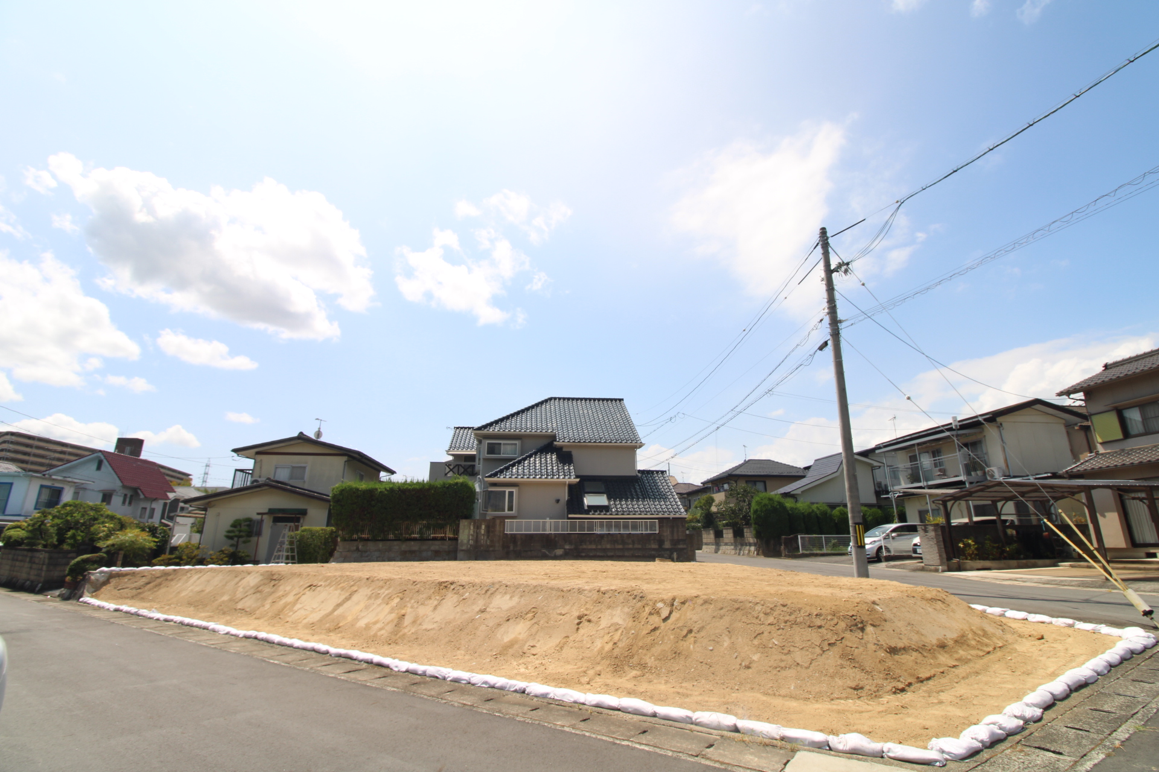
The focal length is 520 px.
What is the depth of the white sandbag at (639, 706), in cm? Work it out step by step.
Edge pixels: (618, 705), (655, 711)
Physical span ~ 37.9 cm
Span in pixels = sqrt((655 - 618)**2 + (711 - 705)**2) = 37 px
Depth = focal length * physical span / span in pixels = 520 * 37.9 / 37 = 532.6 cm
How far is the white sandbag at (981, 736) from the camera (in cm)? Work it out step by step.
Edge pixels: (960, 737), (1006, 733)
Physical span ~ 38.1 cm
Span in pixels = sqrt((1006 - 960)**2 + (737 - 733)**2) = 46 px
Depth = focal length * physical span / span in pixels = 520 * 38.1 / 46 = 430.7 cm
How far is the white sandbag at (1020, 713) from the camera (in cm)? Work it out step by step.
Edge pixels: (1007, 706), (1041, 717)
Physical span ~ 33.1 cm
Span in pixels = sqrt((1041 - 1007)**2 + (717 - 706)**2) = 36 px
Depth = focal length * physical span / span in pixels = 520 * 33.1 / 36 = 478.1 cm
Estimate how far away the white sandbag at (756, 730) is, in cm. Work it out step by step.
Edge pixels: (736, 724), (781, 733)
Physical span ~ 40.9 cm
Span in pixels = sqrt((781 - 736)**2 + (733 - 724)**2) = 46 px
Depth = focal length * physical span / span in pixels = 520 * 40.9 / 46 = 462.3 cm
